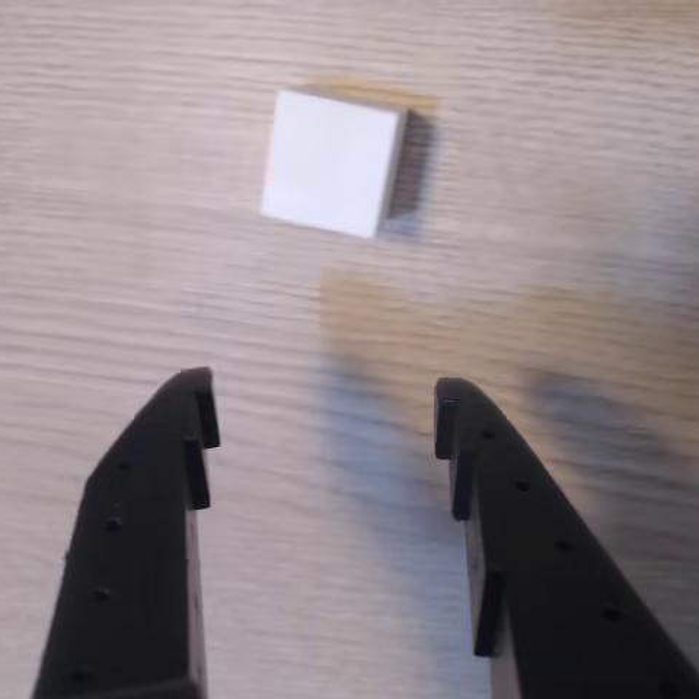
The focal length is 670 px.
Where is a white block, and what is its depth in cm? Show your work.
Pixel: (332, 144)
Edge pixels: (318, 227), (343, 99)
Span in pixels = √((343 - 318)² + (227 - 99)²) = 130 px
Actual span ≈ 2.6 cm
Distance = focal length · actual span / span in pixels = 670 · 2.6 / 130 = 13.4 cm
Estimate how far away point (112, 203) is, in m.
0.144
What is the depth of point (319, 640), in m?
0.187
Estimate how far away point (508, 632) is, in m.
0.069
